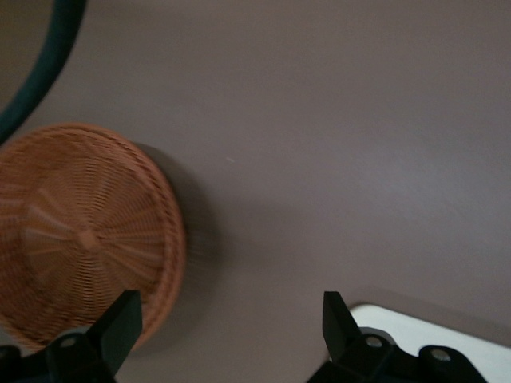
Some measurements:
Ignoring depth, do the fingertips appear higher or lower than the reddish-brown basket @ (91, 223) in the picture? The fingertips are lower in the picture.
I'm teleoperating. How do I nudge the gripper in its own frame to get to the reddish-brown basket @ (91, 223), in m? Using the gripper's own axes, the move from the fingertips to the reddish-brown basket @ (91, 223) is 0.206 m left, 0.025 m down and 0.244 m forward.
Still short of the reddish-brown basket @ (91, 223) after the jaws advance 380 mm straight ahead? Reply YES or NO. NO.
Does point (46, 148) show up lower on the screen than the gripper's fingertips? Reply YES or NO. NO.
